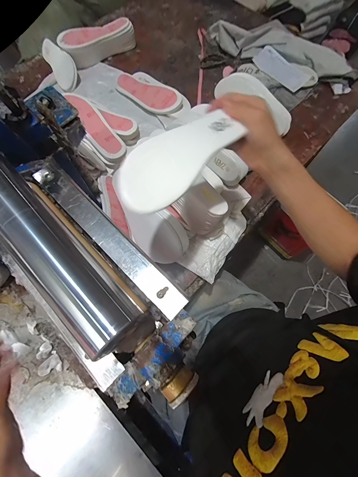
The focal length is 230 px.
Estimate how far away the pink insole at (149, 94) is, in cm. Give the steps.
Endpoints: (116, 83), (181, 105)
Real size ≈ 20.2 cm
Size in the image = √((181 - 116)² + (105 - 83)²) = 69 px
Distance from the camera = focal length × real size / size in the image = 230 × 20.2 / 69 = 67.3 cm
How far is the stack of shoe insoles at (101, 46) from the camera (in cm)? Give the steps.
Endpoints: (58, 45), (134, 28)
Real size ≈ 24.5 cm
Size in the image = √((134 - 58)² + (45 - 28)²) = 78 px
Distance from the camera = focal length × real size / size in the image = 230 × 24.5 / 78 = 72.2 cm
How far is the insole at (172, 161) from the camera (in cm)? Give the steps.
Endpoints: (123, 205), (222, 110)
Real size ≈ 18.2 cm
Size in the image = √((222 - 123)² + (205 - 110)²) = 137 px
Distance from the camera = focal length × real size / size in the image = 230 × 18.2 / 137 = 30.6 cm
